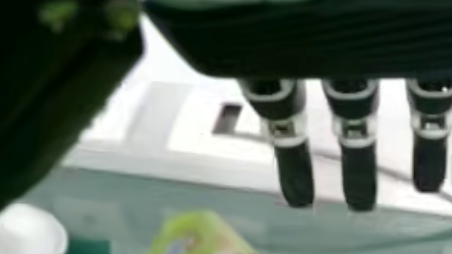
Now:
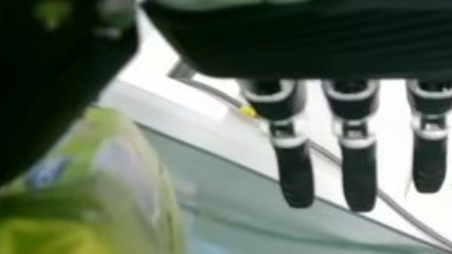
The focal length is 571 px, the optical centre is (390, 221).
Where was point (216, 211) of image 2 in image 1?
[290, 241]
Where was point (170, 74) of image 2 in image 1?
[214, 131]
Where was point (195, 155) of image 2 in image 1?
[255, 193]
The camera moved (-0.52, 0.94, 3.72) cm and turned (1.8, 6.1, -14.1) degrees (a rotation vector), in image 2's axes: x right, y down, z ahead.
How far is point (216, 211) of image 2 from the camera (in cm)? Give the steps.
Same point in image 1: (290, 241)
Lens distortion: small
With the camera's turn undone = (290, 241) rotated by (-1.8, -6.1, 14.1) degrees = (222, 226)
Parallax in y = 226 - 211 = 15 px
Pixels from centre = 226 - 221 = 5 px
Depth = (focal length * move down - pixels from centre * move ahead) / parallax = (571 * 0.94 - 5 * 3.72) / 15 = (536.74 - 18.6) / 15 = 518.14 / 15 = 34.5 cm
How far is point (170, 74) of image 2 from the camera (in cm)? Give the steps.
Same point in image 1: (214, 131)
Lens distortion: too large to triangulate
Depth ≈ 48.4 cm
